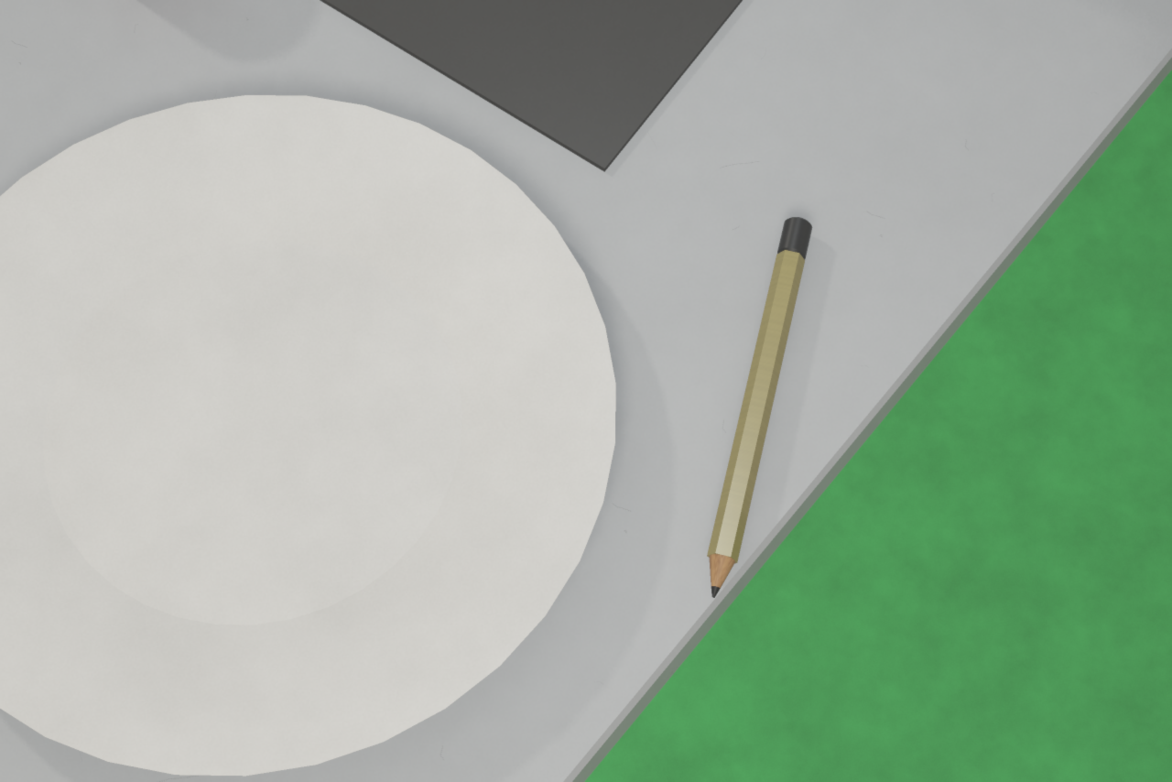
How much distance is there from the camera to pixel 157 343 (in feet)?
2.155

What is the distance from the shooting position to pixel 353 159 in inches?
26.66

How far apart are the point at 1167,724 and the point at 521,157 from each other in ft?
3.435

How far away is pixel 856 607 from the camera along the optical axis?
1.571 m

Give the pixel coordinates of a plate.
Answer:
[282, 432]

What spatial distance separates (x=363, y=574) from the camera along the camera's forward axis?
24.47 inches

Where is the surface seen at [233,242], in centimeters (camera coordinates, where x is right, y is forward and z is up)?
(-13.0, 67.4, 5.5)

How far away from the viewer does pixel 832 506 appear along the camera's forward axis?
5.278ft

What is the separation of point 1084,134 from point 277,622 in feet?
1.159

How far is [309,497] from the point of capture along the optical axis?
633 millimetres

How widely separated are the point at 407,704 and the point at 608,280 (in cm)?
17.7

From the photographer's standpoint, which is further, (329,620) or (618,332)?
(618,332)

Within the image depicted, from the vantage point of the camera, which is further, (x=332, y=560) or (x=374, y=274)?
(x=374, y=274)

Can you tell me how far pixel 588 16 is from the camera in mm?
718

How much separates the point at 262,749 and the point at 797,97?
0.318 metres

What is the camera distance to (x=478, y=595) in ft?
1.998

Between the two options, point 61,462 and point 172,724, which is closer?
point 172,724

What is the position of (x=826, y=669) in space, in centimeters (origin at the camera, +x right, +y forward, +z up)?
(20.3, 154.8, -23.6)
